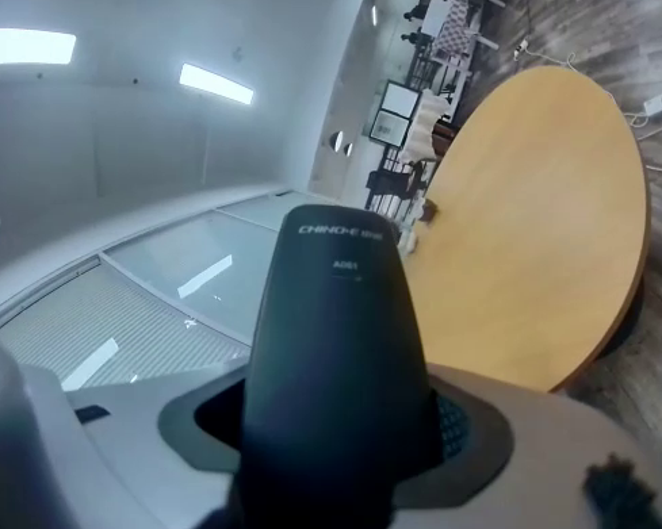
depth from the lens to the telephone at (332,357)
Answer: 0.07 meters
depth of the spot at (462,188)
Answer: 0.55 meters
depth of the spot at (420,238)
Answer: 0.84 meters
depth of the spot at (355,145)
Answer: 4.41 meters
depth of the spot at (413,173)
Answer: 2.81 meters
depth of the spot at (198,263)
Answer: 1.06 meters
